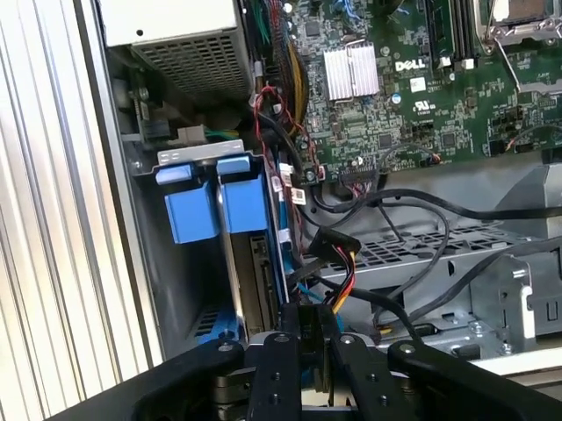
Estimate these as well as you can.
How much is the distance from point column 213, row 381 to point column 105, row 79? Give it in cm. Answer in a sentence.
The straight-line distance between point column 213, row 381 and point column 105, row 79 is 14.3 centimetres.
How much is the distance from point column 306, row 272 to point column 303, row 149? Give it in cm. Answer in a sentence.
The straight-line distance between point column 306, row 272 and point column 303, row 149 is 13.9 centimetres.
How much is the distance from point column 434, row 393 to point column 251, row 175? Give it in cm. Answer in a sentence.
The straight-line distance between point column 434, row 393 and point column 251, row 175 is 12.8 centimetres.
